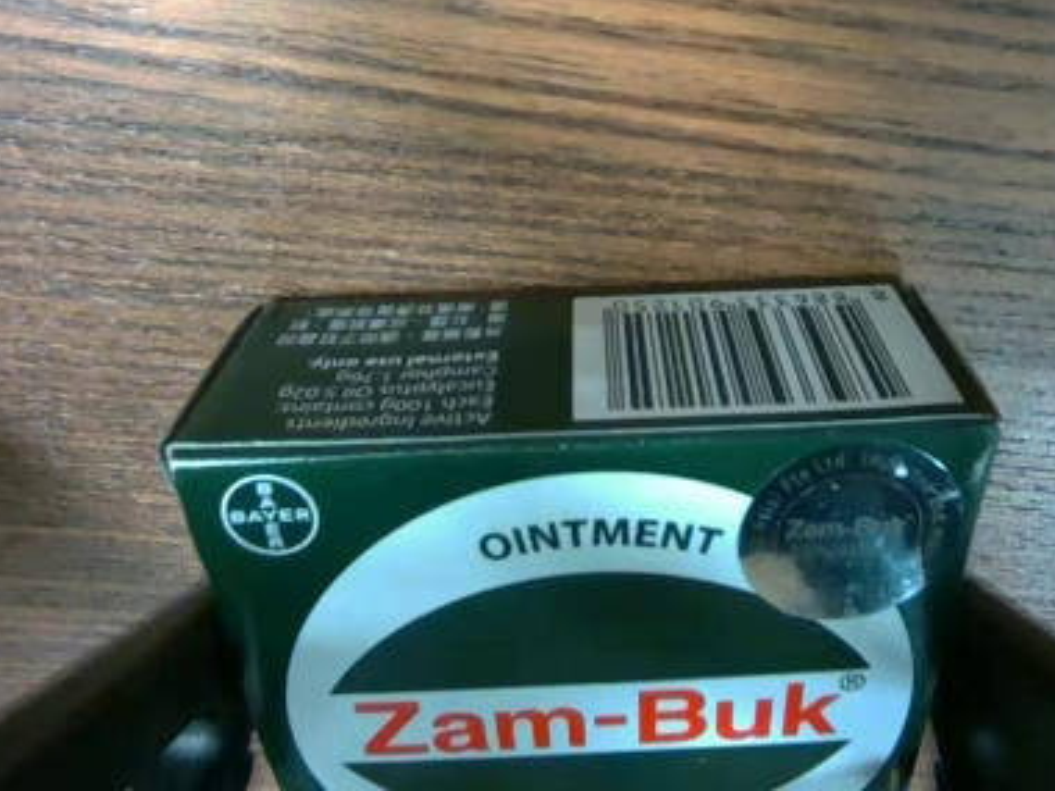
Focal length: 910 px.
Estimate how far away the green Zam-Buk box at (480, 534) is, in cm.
7.4
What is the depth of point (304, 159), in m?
0.08
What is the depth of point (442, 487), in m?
0.07
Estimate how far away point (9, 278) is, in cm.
8.9
